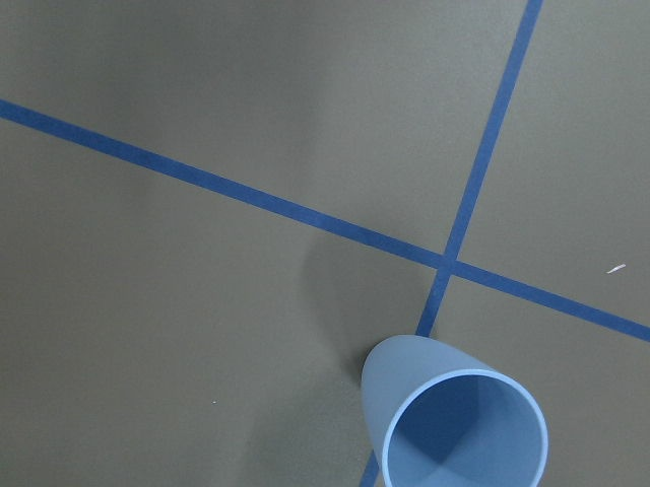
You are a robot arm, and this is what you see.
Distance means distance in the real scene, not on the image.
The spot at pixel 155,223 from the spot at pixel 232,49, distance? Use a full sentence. The distance of the spot at pixel 155,223 from the spot at pixel 232,49 is about 116 millimetres.
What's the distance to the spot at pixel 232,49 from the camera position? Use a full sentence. Seen from the camera, the spot at pixel 232,49 lies at a depth of 287 millimetres.
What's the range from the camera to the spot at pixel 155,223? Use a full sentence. The range from the camera to the spot at pixel 155,223 is 290 millimetres.
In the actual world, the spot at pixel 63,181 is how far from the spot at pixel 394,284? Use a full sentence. The direct distance between the spot at pixel 63,181 and the spot at pixel 394,284 works out to 214 millimetres.
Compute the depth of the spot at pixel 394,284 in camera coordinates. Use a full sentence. In this image, the depth of the spot at pixel 394,284 is roughly 313 millimetres.
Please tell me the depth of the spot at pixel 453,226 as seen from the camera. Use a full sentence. The spot at pixel 453,226 lies at roughly 315 millimetres from the camera.
